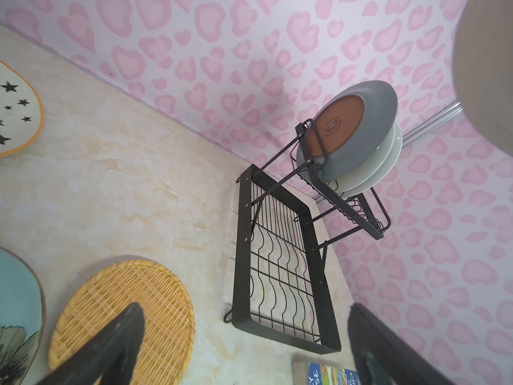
Question: If this image were displayed mirrored, would the part of the grey plate @ x=377, y=92 show up on the right or left half?
Answer: left

Question: Which vertical line of a 3x3 composition grid lies farther from the orange woven-look plate @ x=135, y=281: left or right?
Answer: right

